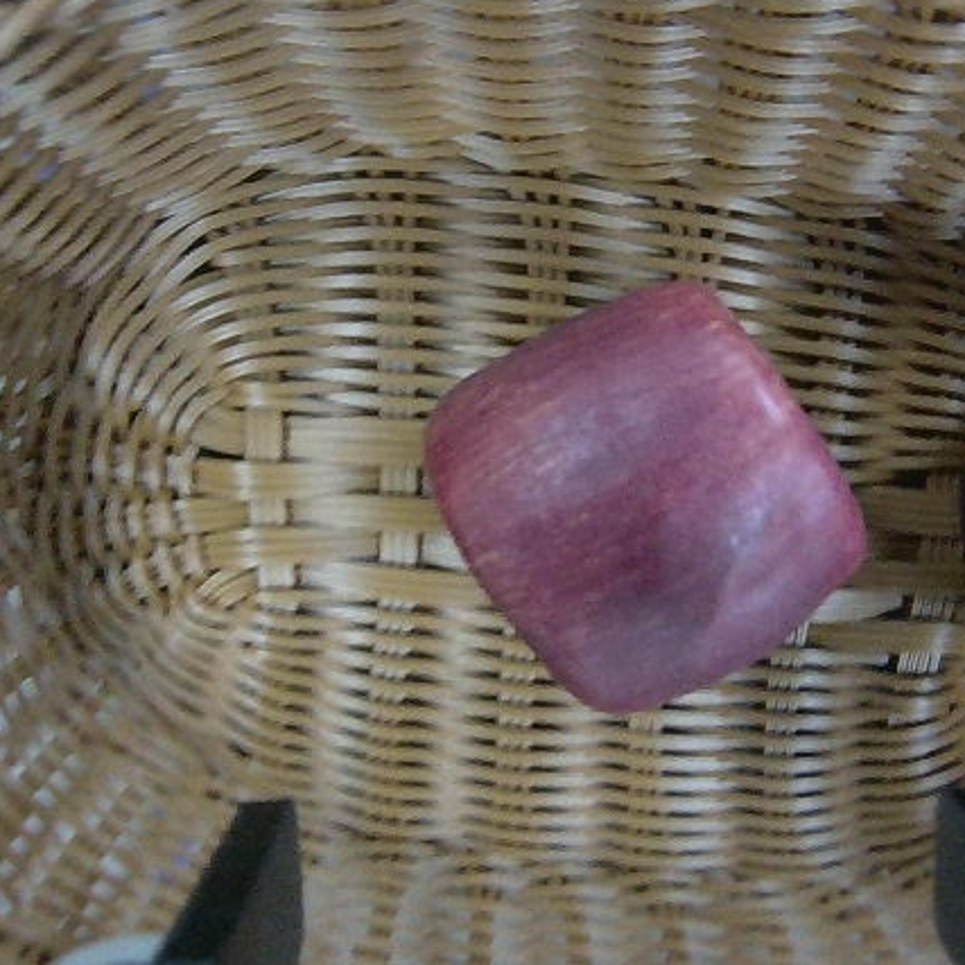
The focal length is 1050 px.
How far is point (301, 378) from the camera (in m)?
0.23
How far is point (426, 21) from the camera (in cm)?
18.9
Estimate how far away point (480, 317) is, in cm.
23.1
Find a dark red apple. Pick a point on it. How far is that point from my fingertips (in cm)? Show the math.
Where the fingertips would meet: pixel (611, 822), depth ≈ 16.0 cm
Dark red apple: pixel (647, 502), depth ≈ 17.1 cm
Ahead = object depth − fingertip depth = 17.1 − 16.0 = 1.1 cm
Right of the fingertips ≈ 0.7 cm
Down from the fingertips ≈ -4.8 cm
Straight-line distance = √(ahead² + right² + down²) = √(1.1² + 0.7² + (-4.8)²) = 5.0 cm
